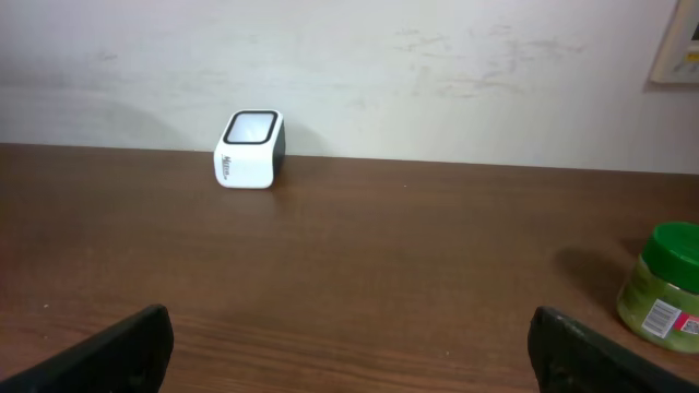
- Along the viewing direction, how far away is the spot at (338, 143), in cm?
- 65.4 cm
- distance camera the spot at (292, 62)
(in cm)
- 60.0 cm
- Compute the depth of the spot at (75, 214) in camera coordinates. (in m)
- 0.489 m
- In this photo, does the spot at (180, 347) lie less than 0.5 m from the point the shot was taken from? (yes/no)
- yes
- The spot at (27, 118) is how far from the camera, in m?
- 0.717 m
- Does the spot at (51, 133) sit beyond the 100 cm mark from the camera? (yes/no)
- no
